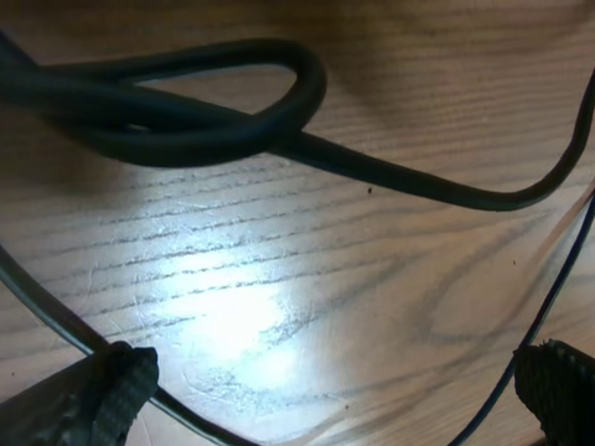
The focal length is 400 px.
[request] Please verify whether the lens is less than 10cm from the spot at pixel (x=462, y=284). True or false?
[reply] false
